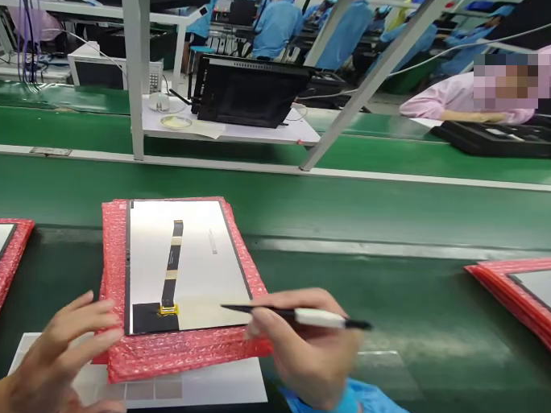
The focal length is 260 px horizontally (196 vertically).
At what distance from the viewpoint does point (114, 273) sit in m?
0.263

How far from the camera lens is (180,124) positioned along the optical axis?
627 mm

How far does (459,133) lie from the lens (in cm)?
134.4

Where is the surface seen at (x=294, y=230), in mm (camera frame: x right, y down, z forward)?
(37, 69, 598)

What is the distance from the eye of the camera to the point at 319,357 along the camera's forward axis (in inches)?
8.18

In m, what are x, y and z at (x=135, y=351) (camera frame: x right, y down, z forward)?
(-0.131, 0.191, 0.214)

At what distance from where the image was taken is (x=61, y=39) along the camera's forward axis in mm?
2460

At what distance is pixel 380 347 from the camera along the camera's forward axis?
0.460m

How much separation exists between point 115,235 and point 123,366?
0.636 ft

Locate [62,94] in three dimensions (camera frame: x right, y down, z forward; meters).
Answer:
(-0.775, -0.575, 0.787)

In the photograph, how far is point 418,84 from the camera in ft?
16.229

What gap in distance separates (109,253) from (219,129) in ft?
1.712

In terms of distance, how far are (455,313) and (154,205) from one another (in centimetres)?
58.4

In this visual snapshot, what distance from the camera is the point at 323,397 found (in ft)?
0.720

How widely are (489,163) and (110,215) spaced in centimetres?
162.4

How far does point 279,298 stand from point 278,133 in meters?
0.631

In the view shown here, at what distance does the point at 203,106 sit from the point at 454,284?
73.7cm

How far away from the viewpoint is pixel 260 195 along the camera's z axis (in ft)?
2.557
